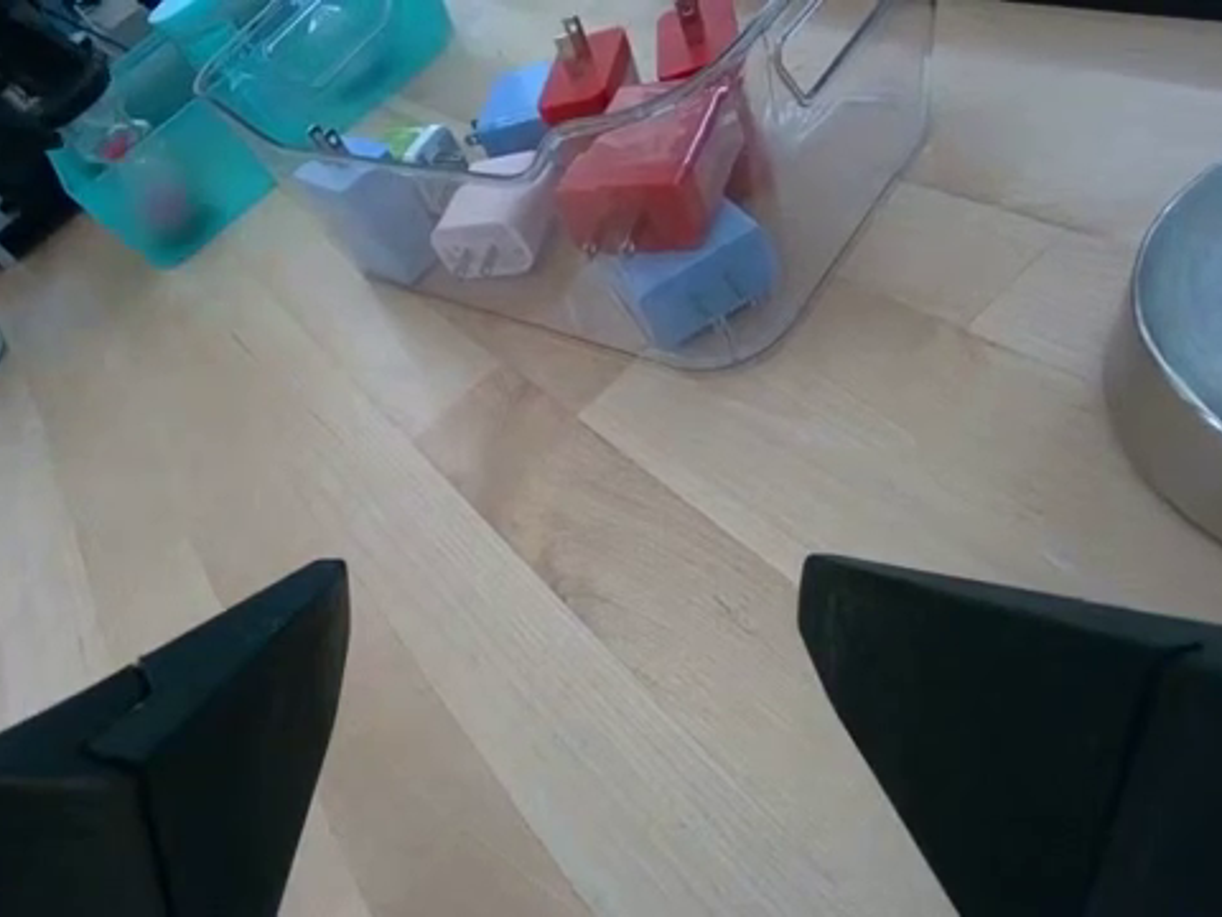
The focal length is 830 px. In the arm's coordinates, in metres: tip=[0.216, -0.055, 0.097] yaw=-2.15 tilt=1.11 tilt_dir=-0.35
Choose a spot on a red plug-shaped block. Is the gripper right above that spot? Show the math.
Red plug-shaped block: at (594, 67)
Going straight down, the gripper lands at: (768, 826)
Error right in the image ≈ -0.001 m
Error up in the image ≈ 0.249 m
Image right, in the arm's axes = (cos(yaw), sin(yaw)) = (cos(-2.15), sin(-2.15)) = (-0.547, -0.837)
Image up, in the arm's axes = (-sin(yaw), cos(yaw)) = (0.837, -0.547)
Move = error right · image right + error up · image up = -0.001 · (-0.547, -0.837) + 0.249 · (0.837, -0.547) = (0.209, -0.135) m
Goal = tip + move = (0.216, -0.055) + (0.209, -0.135) = (0.425, -0.190) m
Distance to move = √(0.209² + (-0.135)²) = 0.249 m
Lined up (within 0.02 m)? 0.249 ≥ 0.02, so no
